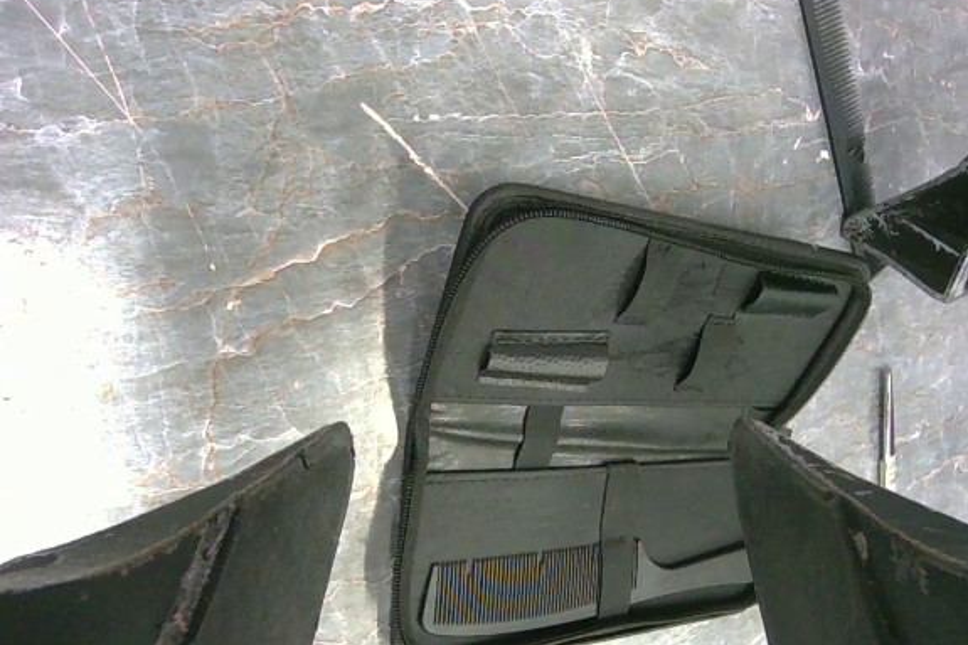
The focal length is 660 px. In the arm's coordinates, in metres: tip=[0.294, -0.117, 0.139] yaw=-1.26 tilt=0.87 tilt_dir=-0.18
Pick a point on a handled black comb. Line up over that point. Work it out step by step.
Handled black comb: at (556, 585)
Where the gripper would land: (385, 362)
Error right in the picture ≈ 0.074 m
Error up in the picture ≈ -0.111 m
Picture right, in the arm's axes = (cos(yaw), sin(yaw)) = (cos(-1.26), sin(-1.26)) = (0.306, -0.952)
Picture up, in the arm's axes = (-sin(yaw), cos(yaw)) = (0.952, 0.306)
Move = error right · picture right + error up · picture up = 0.074 · (0.306, -0.952) + (-0.111) · (0.952, 0.306) = (-0.083, -0.104) m
Goal = tip + move = (0.294, -0.117) + (-0.083, -0.104) = (0.211, -0.221) m
Length of the move = √((-0.083)² + (-0.104)²) = 0.133 m
Lined up before moving (within 0.02 m)? 0.133 ≥ 0.02, so no
